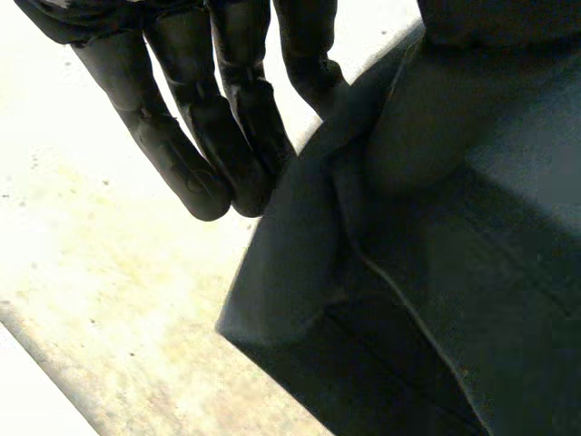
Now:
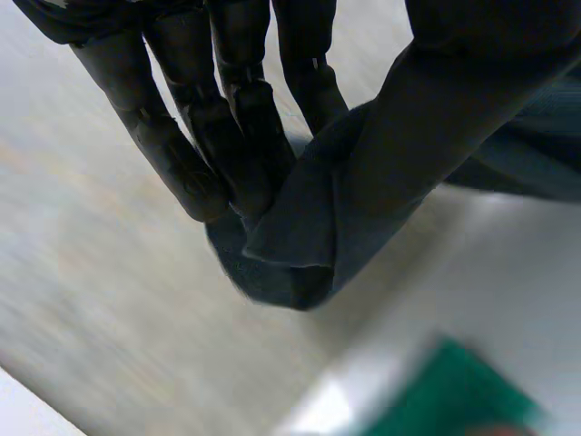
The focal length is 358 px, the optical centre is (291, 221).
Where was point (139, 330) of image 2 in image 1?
[213, 415]
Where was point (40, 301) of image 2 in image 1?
[138, 385]
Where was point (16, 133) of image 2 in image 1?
[134, 248]
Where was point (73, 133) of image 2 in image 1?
[175, 249]
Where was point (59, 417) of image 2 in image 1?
out of view
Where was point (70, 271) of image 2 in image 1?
[163, 361]
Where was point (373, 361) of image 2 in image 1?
out of view
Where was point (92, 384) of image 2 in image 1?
out of view
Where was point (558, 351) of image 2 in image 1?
out of view
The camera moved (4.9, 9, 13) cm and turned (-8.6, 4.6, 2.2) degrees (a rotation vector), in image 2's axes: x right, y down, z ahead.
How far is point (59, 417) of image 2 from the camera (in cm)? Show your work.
In image 1: out of view, so can't triangulate
Estimated depth ~ 49.5 cm
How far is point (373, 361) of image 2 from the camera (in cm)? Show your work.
In image 1: out of view, so can't triangulate
Estimated depth ~ 53.4 cm
